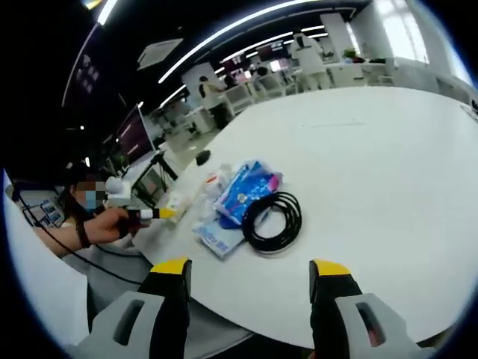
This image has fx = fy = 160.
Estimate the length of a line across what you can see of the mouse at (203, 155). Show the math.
Physical span ~ 8.0 cm
Opposite edges: (196, 163), (209, 150)
Span in the image = sqrt((209 - 196)**2 + (163 - 150)**2) = 18 px
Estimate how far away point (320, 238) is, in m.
0.225
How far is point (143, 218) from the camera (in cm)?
31.9
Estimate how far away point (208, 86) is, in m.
2.804
